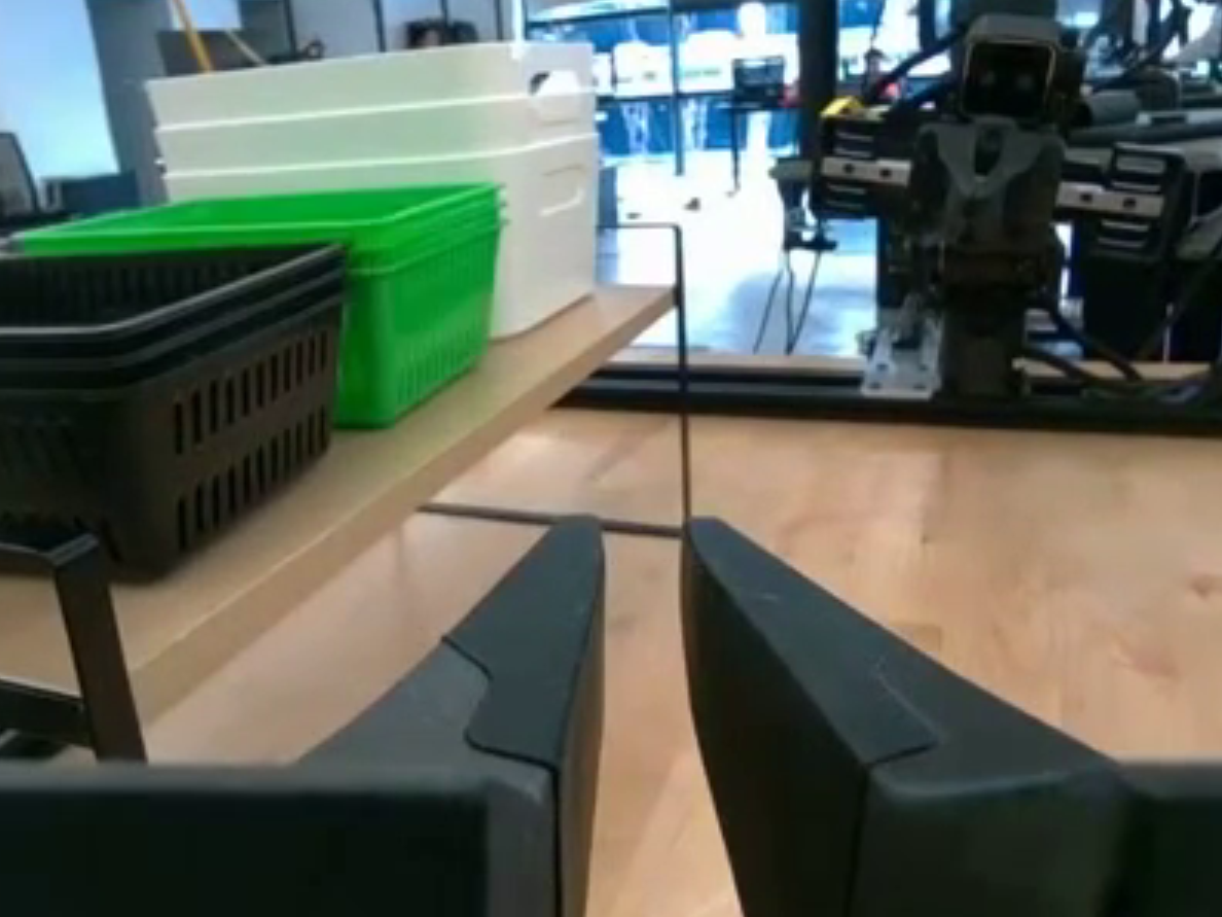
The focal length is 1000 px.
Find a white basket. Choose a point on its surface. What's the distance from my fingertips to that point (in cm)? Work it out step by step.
Where the fingertips would meet: pixel (644, 576), depth ~ 11.0 cm
White basket: pixel (458, 72), depth ~ 40.6 cm
Ahead = object depth - fingertip depth = 40.6 - 11.0 = 29.6 cm
Right of the fingertips ~ -4.8 cm
Down from the fingertips ~ -15.3 cm
Distance = sqrt(ahead**2 + right**2 + down**2) = sqrt(29.6**2 + (-4.8)**2 + (-15.3)**2) = 33.7 cm
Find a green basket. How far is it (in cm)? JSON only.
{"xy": [415, 236], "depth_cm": 33.1}
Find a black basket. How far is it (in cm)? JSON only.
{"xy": [134, 458], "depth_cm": 22.2}
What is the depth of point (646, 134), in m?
4.669
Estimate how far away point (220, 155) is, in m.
0.454
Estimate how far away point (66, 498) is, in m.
0.229
